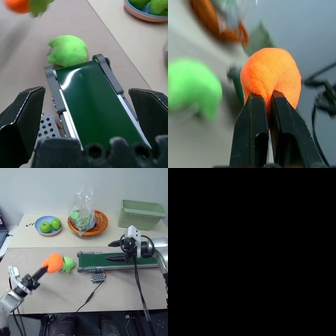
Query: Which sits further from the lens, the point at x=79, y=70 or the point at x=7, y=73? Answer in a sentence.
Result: Seen from the camera, of the point at x=7, y=73 and the point at x=79, y=70 the further one is the point at x=7, y=73.
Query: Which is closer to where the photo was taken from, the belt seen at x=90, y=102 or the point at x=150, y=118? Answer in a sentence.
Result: Between the belt seen at x=90, y=102 and the point at x=150, y=118, the one more in the foreground is the point at x=150, y=118.
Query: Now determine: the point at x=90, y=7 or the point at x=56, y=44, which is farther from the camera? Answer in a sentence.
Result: For the point at x=90, y=7 versus the point at x=56, y=44, the deeper object is the point at x=90, y=7.
